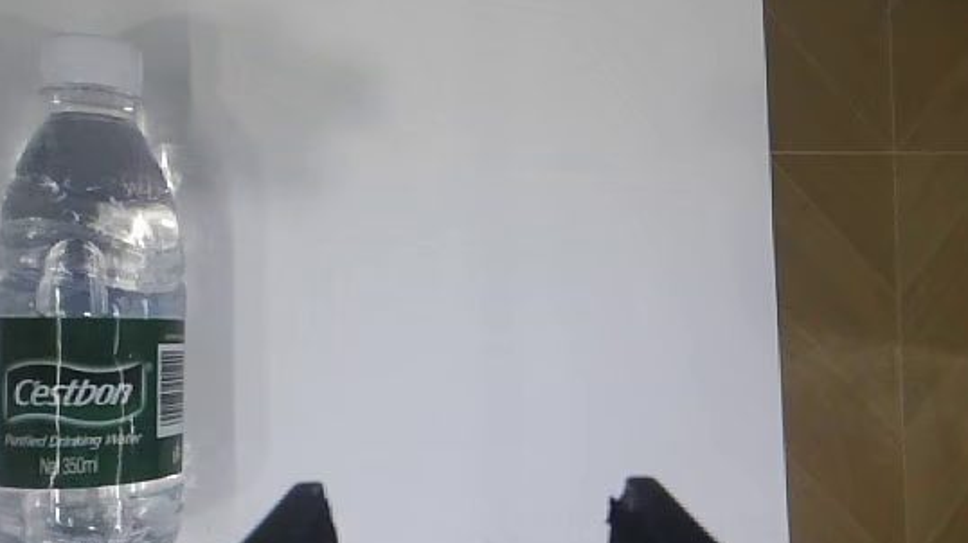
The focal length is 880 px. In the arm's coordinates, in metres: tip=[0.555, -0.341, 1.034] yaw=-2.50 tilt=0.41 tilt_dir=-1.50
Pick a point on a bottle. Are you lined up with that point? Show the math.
Bottle: pixel (89, 292)
Where the gripper would land: (321, 334)
Error right in the picture: about -0.077 m
Error up in the picture: about 0.021 m
Picture right, in the arm's axes = (cos(yaw), sin(yaw)) = (cos(-2.50), sin(-2.50)) = (-0.801, -0.598)
Picture up, in the arm's axes = (-sin(yaw), cos(yaw)) = (0.598, -0.801)
Move = error right * picture right + error up * picture up = -0.077 * (-0.801, -0.598) + 0.021 * (0.598, -0.801) = (0.074, 0.029) m
New position = tip + move = (0.555, -0.341) + (0.074, 0.029) = (0.629, -0.312) m
Distance to move = sqrt(0.074^2 + 0.029^2) = 0.079 m
Lined up (within 0.02 m)? 0.079 >= 0.02, so no
